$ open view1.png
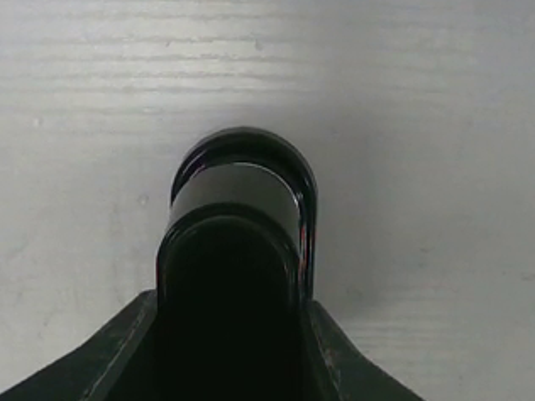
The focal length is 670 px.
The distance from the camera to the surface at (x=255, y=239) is 12.5 cm.
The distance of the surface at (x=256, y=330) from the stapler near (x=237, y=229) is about 2.0 cm.
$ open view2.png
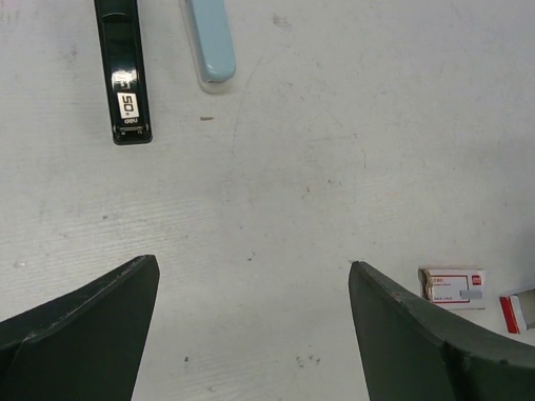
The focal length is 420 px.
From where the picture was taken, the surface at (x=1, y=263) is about 31.1 cm away.
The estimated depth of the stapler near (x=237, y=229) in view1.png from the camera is 12.5 cm.
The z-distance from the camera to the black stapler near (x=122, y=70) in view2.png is 32.7 cm.
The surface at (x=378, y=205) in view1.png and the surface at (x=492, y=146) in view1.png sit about 3.1 cm from each other.
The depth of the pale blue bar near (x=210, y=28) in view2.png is 34.9 cm.
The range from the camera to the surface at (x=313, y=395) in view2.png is 34.9 cm.
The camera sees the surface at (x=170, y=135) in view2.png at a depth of 36.5 cm.
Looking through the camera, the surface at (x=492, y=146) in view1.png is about 16.4 cm away.
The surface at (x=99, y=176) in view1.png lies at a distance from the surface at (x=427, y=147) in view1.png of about 8.4 cm.
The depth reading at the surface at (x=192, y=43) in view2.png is 38.8 cm.
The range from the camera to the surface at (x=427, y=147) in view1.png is 16.6 cm.
